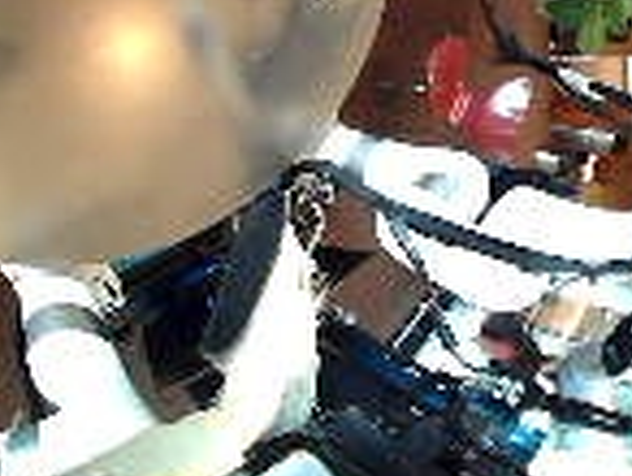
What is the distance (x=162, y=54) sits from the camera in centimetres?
28.7

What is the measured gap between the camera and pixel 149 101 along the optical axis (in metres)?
0.308

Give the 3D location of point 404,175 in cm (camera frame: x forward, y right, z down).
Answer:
(41.0, 11.1, -7.3)

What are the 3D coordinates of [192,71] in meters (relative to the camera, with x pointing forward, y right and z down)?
(0.318, -0.140, -0.167)

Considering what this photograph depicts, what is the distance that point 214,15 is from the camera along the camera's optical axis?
29.5 centimetres

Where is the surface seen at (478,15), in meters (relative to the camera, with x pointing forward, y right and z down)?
(2.155, 1.442, -1.770)

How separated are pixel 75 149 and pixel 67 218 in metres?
0.077

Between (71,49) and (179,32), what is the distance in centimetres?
11.4

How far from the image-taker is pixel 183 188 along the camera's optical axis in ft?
1.273

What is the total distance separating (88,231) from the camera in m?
0.340

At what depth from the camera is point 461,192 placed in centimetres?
40.8

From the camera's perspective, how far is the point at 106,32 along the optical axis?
0.242 meters

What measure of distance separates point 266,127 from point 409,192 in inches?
7.92

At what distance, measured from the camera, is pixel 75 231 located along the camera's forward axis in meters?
0.331

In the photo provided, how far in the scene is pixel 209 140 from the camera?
1.237 feet

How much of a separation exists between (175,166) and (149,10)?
0.572 feet

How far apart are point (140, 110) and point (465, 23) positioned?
8.838ft

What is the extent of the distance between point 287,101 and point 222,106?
98 millimetres
